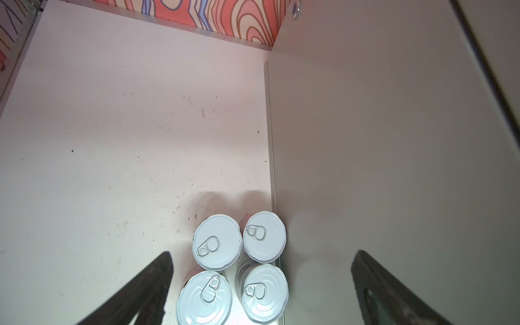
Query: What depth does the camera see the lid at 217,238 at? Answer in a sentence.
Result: It's roughly 278 millimeters from the lens.
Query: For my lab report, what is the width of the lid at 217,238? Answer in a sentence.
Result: That'd be about 73 millimeters.
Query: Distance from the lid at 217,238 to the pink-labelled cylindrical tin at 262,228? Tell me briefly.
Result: Somewhere around 74 millimeters.
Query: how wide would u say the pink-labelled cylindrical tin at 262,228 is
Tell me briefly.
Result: About 74 millimeters.
